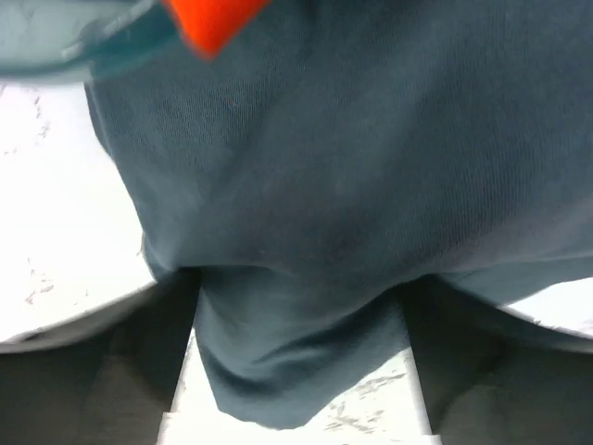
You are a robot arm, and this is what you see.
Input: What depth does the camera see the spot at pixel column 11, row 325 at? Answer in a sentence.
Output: The camera sees the spot at pixel column 11, row 325 at a depth of 20.2 cm.
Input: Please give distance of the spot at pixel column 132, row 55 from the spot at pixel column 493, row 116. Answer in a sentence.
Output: The 3D distance between the spot at pixel column 132, row 55 and the spot at pixel column 493, row 116 comes to 11.6 cm.
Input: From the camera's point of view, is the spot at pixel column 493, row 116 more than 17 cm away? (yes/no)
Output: no
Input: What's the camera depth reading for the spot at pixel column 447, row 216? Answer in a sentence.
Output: Measured from the camera, the spot at pixel column 447, row 216 is 11.1 cm away.
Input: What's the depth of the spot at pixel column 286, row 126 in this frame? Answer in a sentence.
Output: The camera is separated from the spot at pixel column 286, row 126 by 11.1 cm.
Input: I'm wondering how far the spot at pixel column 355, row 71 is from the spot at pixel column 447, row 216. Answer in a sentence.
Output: The spot at pixel column 355, row 71 lies at a distance from the spot at pixel column 447, row 216 of about 5.1 cm.
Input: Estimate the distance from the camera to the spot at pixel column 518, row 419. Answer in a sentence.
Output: The camera depth at the spot at pixel column 518, row 419 is 6.9 cm.
